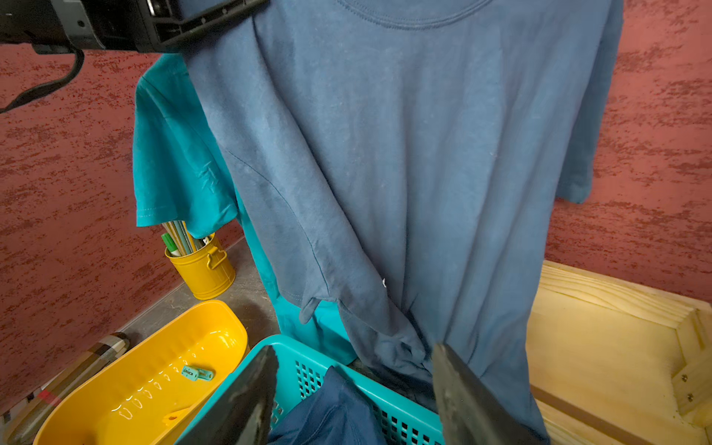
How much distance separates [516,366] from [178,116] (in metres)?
0.477

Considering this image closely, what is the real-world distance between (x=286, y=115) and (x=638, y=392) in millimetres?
495

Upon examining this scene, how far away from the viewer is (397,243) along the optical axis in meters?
0.250

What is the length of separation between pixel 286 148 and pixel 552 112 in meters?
0.217

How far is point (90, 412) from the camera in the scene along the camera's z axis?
14.12 inches

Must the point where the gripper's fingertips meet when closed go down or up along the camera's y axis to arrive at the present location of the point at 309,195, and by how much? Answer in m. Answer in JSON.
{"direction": "up", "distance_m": 0.068}

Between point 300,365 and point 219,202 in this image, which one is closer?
point 300,365

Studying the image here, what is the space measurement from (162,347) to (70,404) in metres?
0.109

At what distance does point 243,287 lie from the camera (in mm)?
550

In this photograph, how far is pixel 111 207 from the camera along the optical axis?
1.699 ft

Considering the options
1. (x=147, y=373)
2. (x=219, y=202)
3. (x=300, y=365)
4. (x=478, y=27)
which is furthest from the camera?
(x=147, y=373)

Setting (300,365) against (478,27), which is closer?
(478,27)

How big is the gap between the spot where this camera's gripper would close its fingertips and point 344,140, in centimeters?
16.4

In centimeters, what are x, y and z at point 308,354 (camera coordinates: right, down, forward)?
(-5.1, 15.1, 29.7)

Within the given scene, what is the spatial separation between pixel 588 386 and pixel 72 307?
87.9 cm

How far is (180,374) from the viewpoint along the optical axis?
1.346 ft

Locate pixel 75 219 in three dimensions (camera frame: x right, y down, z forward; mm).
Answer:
(-530, 4, 479)

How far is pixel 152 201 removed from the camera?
28.6 cm

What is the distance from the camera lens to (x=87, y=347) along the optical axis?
53.3cm

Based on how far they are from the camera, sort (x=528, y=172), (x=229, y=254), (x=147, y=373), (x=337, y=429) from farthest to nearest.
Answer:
(x=229, y=254)
(x=147, y=373)
(x=337, y=429)
(x=528, y=172)

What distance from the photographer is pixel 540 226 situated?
0.801ft

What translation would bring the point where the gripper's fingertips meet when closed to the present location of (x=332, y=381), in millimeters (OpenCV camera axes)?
(-20, 110, 168)

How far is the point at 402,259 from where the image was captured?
0.258m

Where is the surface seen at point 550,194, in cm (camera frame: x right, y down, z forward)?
(18.4, -2.0, 23.2)

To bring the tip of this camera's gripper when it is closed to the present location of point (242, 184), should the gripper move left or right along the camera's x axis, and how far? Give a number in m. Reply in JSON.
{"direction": "left", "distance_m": 0.098}

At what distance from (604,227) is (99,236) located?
928 millimetres

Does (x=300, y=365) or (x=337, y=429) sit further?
(x=300, y=365)
